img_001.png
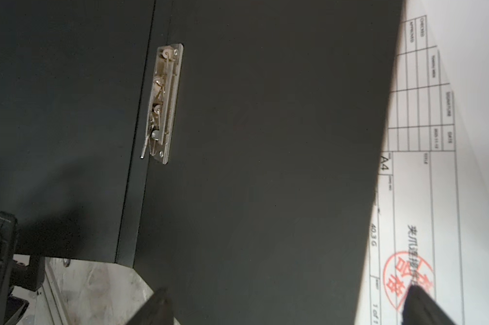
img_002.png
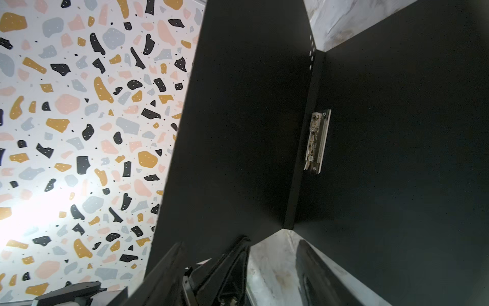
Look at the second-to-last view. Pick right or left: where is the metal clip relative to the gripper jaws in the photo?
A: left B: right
A

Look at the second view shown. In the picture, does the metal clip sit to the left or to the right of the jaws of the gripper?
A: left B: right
B

